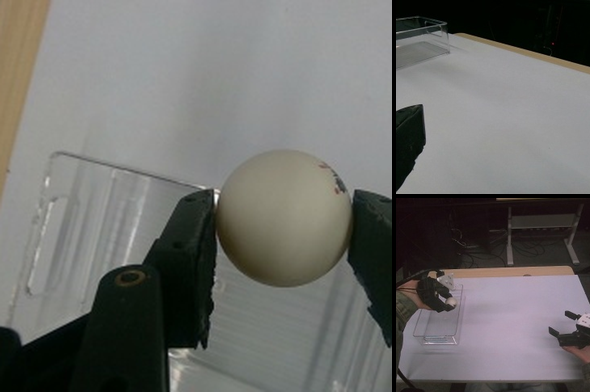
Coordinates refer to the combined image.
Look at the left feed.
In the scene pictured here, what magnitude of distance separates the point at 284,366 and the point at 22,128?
35.6cm

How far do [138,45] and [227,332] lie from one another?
283mm

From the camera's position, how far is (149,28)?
13.84 inches

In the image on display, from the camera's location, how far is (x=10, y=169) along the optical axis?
0.414 metres

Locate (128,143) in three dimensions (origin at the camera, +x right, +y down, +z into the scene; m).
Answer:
(-0.064, -0.051, 0.358)

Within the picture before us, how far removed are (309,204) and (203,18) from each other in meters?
0.302

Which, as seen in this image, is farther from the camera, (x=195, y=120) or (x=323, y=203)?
(x=195, y=120)

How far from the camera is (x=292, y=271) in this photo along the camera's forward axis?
0.081 metres

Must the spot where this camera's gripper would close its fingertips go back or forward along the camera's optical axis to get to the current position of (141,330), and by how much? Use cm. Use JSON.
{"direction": "back", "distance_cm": 5.5}

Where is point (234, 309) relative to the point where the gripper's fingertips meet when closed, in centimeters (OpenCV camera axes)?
(0.6, 9.2, 19.9)

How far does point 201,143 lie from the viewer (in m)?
0.328

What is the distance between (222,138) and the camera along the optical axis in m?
0.320

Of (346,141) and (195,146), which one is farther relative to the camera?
(195,146)

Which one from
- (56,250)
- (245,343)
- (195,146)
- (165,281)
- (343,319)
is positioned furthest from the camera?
(56,250)

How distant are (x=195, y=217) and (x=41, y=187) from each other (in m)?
0.350

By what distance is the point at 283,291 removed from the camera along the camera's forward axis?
292 mm

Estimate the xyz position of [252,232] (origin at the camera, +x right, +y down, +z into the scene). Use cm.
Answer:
(1.3, 0.8, 8.1)

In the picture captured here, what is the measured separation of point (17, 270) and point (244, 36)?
332mm

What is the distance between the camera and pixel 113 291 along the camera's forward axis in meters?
0.066

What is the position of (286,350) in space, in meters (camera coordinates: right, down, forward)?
(0.077, 0.131, 0.291)

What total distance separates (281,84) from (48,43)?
25.4 centimetres

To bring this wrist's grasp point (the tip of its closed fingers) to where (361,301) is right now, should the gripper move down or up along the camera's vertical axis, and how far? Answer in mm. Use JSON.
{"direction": "down", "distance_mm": 78}

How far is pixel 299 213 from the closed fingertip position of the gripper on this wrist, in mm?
33

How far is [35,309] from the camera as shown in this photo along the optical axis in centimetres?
39.7

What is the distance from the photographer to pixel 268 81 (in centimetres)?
30.5

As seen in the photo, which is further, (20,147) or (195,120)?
(20,147)

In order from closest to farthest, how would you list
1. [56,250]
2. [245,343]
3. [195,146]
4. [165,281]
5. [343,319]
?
[165,281], [343,319], [245,343], [195,146], [56,250]
